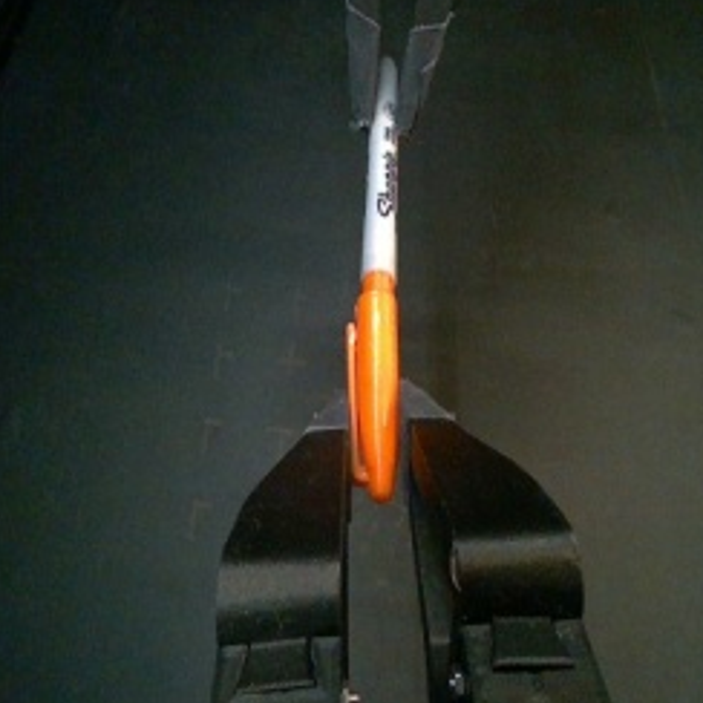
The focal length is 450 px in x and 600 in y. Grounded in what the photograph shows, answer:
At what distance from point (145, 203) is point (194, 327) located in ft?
0.296

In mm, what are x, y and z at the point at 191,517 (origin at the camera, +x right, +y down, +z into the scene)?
(-94, 73, 262)

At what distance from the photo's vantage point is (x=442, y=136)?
349 millimetres

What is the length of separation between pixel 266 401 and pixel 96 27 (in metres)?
0.311

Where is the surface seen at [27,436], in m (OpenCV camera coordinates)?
(-0.203, 0.040, 0.280)

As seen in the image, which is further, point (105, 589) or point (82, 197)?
point (82, 197)

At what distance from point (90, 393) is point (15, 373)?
0.177 ft

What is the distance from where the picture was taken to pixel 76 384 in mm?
291

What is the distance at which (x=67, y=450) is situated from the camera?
27.7 centimetres

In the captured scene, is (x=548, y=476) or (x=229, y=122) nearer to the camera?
(x=548, y=476)

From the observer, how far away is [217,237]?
32.3cm

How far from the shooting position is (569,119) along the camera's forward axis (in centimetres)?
35.1

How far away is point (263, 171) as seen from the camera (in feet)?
1.117

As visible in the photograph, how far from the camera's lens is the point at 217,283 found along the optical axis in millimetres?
312

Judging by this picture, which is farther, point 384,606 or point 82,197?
point 82,197

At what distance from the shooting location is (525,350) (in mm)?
293

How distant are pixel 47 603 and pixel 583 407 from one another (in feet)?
1.072

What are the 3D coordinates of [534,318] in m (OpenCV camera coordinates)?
(0.122, -0.016, 0.299)

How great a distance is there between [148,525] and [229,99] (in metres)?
0.251

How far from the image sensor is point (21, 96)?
0.371 metres

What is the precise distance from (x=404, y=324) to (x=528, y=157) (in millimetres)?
144
